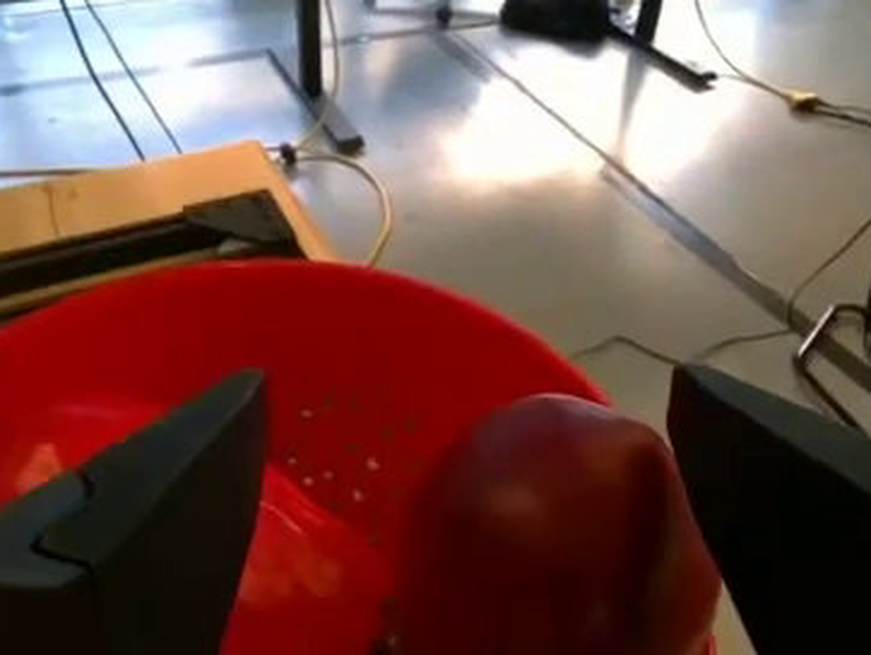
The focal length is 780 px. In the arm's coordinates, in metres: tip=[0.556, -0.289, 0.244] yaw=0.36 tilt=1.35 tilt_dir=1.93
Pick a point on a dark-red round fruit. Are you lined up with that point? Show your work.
Dark-red round fruit: pixel (552, 526)
Spot straight below the gripper: (480, 441)
Gap right in the image ≈ 0.009 m
Gap up in the image ≈ -0.014 m
Image right, in the arm's axes = (cos(yaw), sin(yaw)) = (cos(0.36), sin(0.36)) = (0.936, 0.352)
Image up, in the arm's axes = (-sin(yaw), cos(yaw)) = (-0.352, 0.936)
Move = gap right * image right + gap up * image up = 0.009 * (0.936, 0.352) + (-0.014) * (-0.352, 0.936) = (0.013, -0.010) m
Goal = tip + move = (0.556, -0.289) + (0.013, -0.010) = (0.569, -0.299) m
Distance to move = sqrt(0.013^2 + (-0.010)^2) = 0.016 m
Lined up (within 0.02 m)? 0.016 < 0.02, so yes
